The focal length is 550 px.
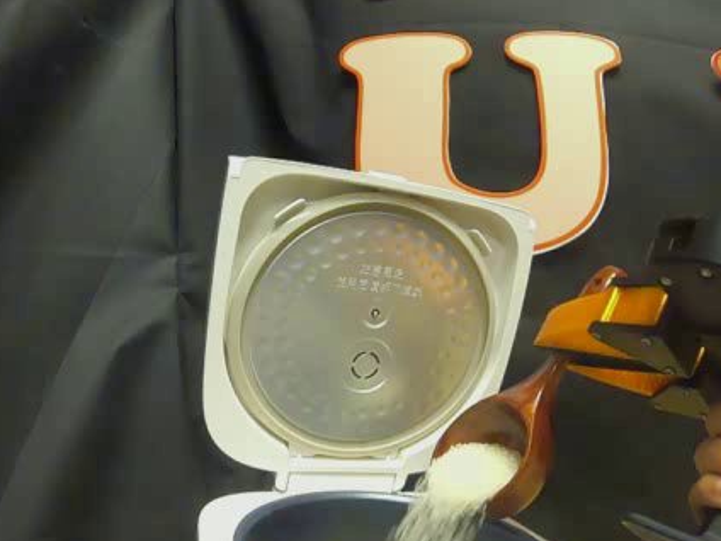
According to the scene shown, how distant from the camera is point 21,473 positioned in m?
0.47

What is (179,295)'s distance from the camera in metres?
0.70

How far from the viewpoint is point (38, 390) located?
0.51 metres

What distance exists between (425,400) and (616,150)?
0.37 metres

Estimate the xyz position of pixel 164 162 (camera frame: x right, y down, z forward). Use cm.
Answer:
(-27.4, -18.7, 74.4)

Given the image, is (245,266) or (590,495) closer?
(245,266)

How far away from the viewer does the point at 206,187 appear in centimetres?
74.4

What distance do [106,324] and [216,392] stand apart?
339 mm

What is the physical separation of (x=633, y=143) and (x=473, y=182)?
0.19 metres

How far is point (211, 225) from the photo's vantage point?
73.0 centimetres

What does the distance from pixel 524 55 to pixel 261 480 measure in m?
0.65

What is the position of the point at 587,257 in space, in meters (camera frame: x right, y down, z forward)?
(0.239, -0.024, 0.540)

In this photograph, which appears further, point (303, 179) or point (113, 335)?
point (113, 335)

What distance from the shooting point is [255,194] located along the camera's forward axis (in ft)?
1.12

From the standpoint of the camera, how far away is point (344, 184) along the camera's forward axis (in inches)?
14.46

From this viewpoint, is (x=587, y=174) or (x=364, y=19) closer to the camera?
(x=587, y=174)

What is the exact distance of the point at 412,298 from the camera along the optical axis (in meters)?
0.40
